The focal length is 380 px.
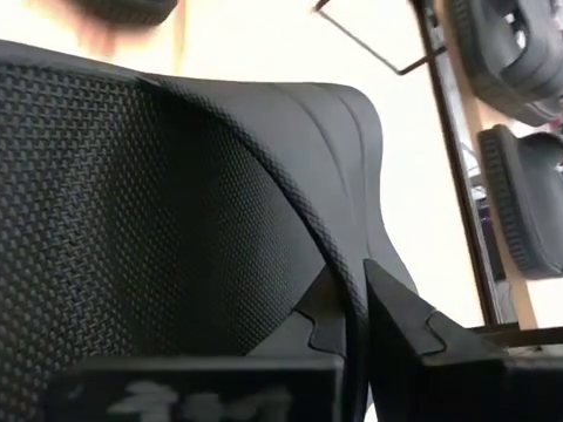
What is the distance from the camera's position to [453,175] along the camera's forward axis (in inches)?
26.29

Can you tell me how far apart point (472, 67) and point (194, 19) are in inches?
8.90

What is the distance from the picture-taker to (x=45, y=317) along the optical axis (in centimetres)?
9.2

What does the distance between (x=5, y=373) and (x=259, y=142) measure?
74mm

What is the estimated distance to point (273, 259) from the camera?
132mm

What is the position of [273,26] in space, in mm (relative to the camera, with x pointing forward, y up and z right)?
(404, 196, -7)

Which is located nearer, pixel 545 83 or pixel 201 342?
pixel 201 342

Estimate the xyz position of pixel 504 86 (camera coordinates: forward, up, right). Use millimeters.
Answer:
(268, 93, 166)

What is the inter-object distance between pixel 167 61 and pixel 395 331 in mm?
282

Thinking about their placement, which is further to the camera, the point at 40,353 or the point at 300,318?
the point at 40,353

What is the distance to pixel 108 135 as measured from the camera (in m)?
0.098

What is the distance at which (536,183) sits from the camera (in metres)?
0.238

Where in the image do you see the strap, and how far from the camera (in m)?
[331,251], 0.082 m

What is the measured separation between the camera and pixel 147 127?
10.2 cm

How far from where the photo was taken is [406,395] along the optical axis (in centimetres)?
6.1

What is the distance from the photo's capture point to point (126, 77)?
0.097 meters

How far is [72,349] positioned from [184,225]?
4.1cm

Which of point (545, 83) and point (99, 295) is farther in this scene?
point (545, 83)
